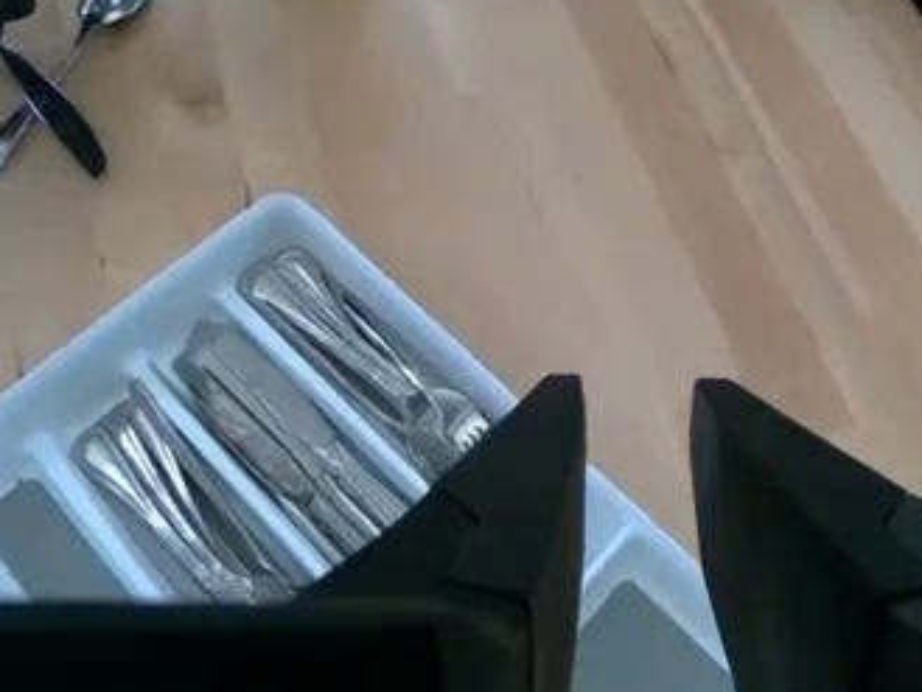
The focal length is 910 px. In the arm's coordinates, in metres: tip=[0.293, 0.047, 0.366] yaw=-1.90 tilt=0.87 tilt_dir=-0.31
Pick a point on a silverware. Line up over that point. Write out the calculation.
Silverware: pixel (141, 463)
Spot straight below the gripper: (599, 684)
Error right in the image: about -0.236 m
Error up in the image: about 0.102 m
Image right, in the arm's axes = (cos(yaw), sin(yaw)) = (cos(-1.90), sin(-1.90)) = (-0.323, -0.946)
Image up, in the arm's axes = (-sin(yaw), cos(yaw)) = (0.946, -0.323)
Move = error right * image right + error up * image up = -0.236 * (-0.323, -0.946) + 0.102 * (0.946, -0.323) = (0.173, 0.190) m
Goal = tip + move = (0.293, 0.047) + (0.173, 0.190) = (0.466, 0.237) m
Distance to move = sqrt(0.173^2 + 0.190^2) = 0.257 m
Already lined up (within 0.02 m)? 0.257 >= 0.02, so no
